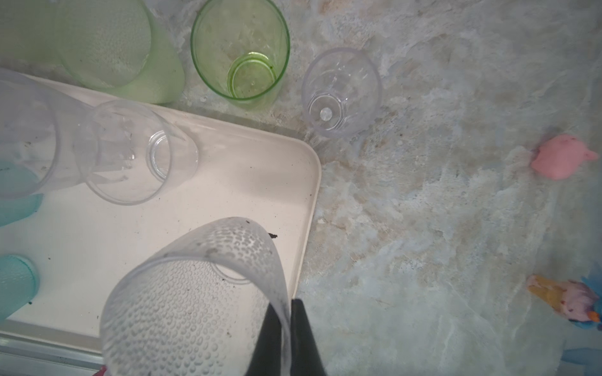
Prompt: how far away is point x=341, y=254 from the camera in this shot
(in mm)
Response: About 260 millimetres.

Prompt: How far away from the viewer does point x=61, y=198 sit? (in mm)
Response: About 222 millimetres.

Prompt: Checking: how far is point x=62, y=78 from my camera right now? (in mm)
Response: About 216 millimetres.

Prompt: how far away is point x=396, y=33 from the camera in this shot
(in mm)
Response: About 243 millimetres.

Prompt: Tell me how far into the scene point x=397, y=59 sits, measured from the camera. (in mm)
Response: About 246 millimetres.

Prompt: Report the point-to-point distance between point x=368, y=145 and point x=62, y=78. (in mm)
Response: About 344 millimetres.

